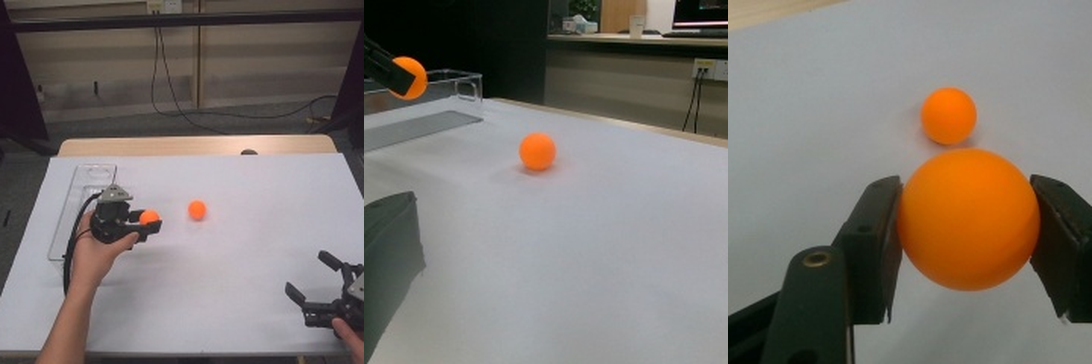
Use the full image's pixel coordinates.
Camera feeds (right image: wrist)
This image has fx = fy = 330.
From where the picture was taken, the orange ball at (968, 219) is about 7 centimetres away.
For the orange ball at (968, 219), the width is 3 centimetres.
